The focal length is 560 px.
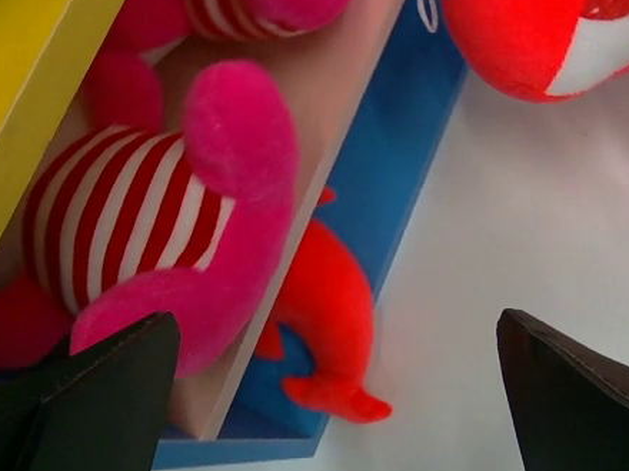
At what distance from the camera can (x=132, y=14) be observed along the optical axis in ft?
0.708

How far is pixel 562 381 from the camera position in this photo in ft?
0.339

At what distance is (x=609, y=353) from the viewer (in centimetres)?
30.3

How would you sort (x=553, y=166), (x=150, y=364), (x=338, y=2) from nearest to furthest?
(x=150, y=364), (x=338, y=2), (x=553, y=166)

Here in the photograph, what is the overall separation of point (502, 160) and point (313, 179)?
175mm

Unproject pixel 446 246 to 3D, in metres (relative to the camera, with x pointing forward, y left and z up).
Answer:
(0.357, -0.085, -0.007)

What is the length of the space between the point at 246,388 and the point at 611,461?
29.4 cm

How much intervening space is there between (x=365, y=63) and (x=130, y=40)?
0.099 m

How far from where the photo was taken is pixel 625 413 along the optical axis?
3.16 inches

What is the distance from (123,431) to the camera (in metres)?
0.113

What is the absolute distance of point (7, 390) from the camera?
9.3 centimetres

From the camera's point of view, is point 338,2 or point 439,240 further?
point 439,240

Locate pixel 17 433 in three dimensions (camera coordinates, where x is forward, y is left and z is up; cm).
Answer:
(7.7, 4.1, -2.7)

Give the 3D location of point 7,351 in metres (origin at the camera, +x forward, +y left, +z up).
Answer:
(0.192, 0.105, -0.040)

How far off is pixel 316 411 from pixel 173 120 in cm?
19.0

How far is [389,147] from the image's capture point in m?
0.384

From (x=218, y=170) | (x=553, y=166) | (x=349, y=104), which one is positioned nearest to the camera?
(x=218, y=170)

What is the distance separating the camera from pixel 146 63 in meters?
0.233

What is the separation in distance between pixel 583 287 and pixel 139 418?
0.913ft

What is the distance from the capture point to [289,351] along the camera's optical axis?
0.346 m

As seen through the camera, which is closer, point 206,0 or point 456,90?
point 206,0

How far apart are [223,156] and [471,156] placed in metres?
0.239

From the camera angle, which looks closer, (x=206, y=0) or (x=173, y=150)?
(x=173, y=150)
